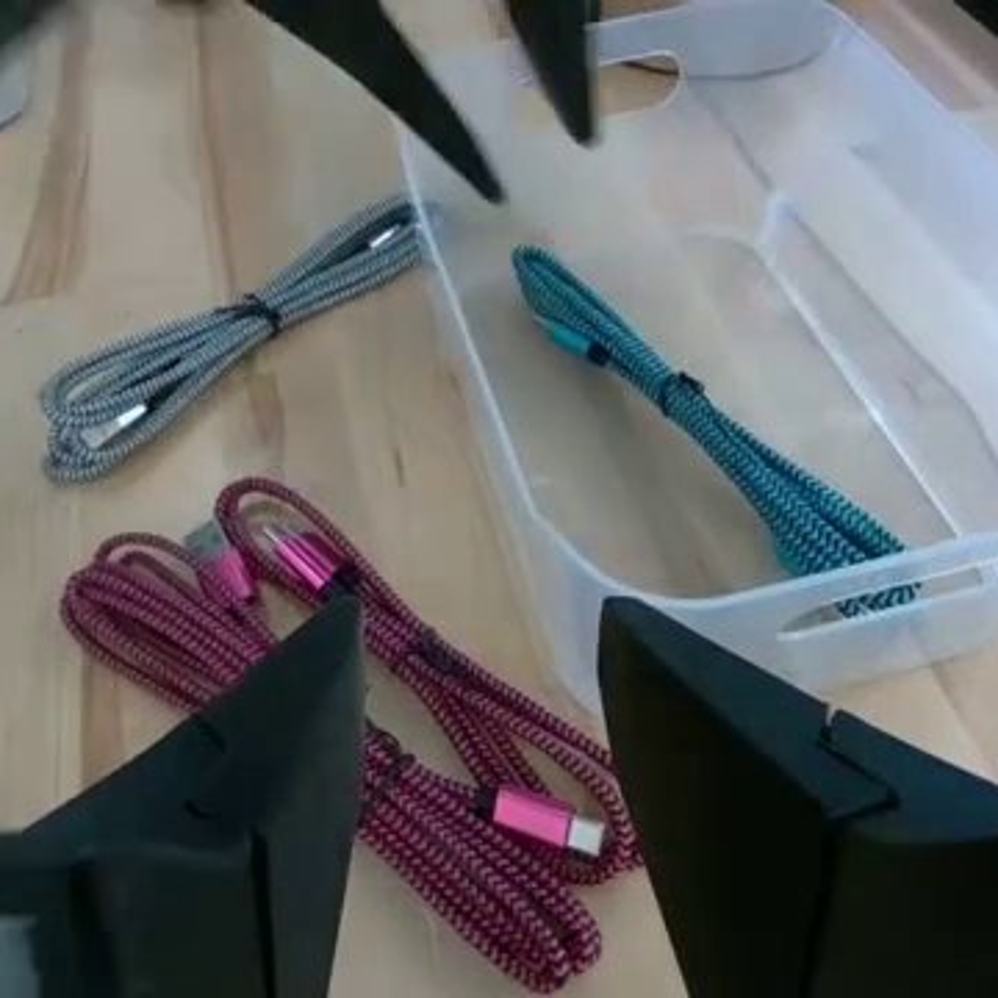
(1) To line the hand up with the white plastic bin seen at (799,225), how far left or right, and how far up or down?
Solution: Jog 13.0 centimetres to the right and 3.3 centimetres up.
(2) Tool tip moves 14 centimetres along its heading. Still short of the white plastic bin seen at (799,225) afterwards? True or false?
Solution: true
